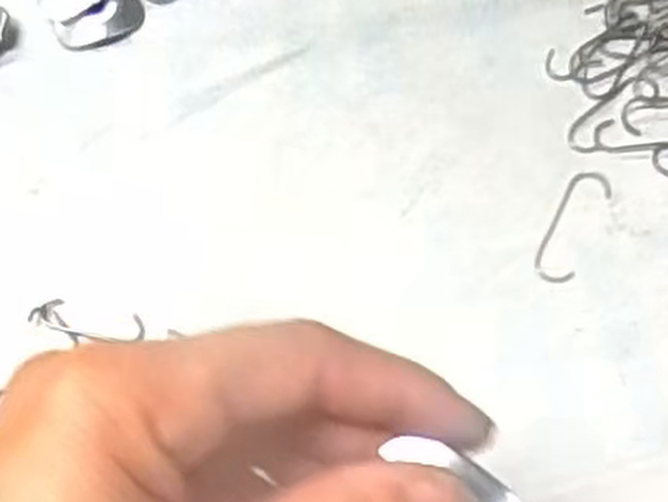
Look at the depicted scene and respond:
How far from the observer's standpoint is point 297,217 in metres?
0.364

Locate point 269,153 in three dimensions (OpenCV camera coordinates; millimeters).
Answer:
(-25, -38, 375)

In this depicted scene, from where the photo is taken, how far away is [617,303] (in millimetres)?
354

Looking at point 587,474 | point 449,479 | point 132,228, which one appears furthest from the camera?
point 132,228

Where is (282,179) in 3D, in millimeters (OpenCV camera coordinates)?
(-20, -27, 370)

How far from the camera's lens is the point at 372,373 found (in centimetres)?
18.6

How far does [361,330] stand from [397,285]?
0.023 meters

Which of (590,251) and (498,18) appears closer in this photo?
(590,251)

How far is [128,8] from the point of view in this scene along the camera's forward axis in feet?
1.321

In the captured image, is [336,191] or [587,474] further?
[336,191]

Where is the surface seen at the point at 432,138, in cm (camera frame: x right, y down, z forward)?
(3.8, -4.4, 37.9)

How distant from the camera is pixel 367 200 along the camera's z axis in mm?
369

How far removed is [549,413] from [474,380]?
0.027 metres

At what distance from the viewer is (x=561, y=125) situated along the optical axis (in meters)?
0.381

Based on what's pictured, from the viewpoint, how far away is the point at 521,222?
36.7 cm

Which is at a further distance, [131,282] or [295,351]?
[131,282]

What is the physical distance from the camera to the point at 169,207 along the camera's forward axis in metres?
0.365

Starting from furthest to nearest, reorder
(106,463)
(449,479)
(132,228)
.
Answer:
(132,228), (449,479), (106,463)

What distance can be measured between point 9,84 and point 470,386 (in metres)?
0.220

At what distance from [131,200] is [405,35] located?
129mm

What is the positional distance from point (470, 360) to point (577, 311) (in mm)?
43

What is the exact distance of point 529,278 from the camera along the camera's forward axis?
35.8 centimetres

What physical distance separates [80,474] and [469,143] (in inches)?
9.96
